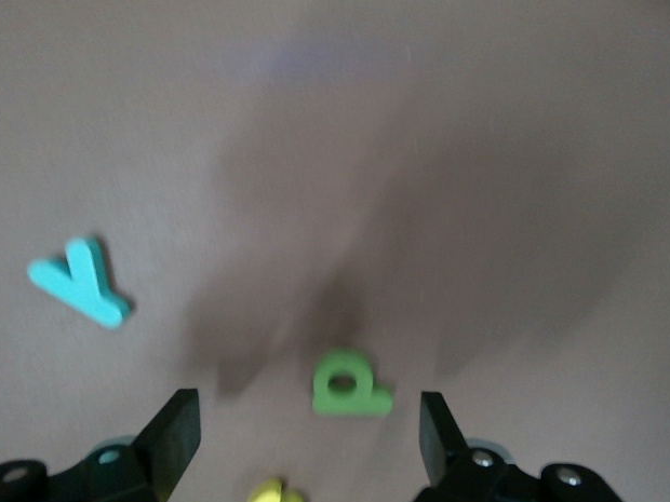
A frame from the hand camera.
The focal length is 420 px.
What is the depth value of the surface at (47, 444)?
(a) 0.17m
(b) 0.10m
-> (a) 0.17m
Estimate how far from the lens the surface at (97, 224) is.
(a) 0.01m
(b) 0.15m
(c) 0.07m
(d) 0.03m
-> (b) 0.15m
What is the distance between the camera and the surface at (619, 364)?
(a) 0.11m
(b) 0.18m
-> (b) 0.18m
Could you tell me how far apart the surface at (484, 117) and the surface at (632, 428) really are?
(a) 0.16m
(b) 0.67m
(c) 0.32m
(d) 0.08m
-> (a) 0.16m
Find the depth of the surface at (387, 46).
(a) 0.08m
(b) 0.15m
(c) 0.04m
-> (b) 0.15m
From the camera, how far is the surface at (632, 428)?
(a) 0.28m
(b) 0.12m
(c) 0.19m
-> (c) 0.19m
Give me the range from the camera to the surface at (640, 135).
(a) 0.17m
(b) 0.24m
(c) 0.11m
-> (a) 0.17m
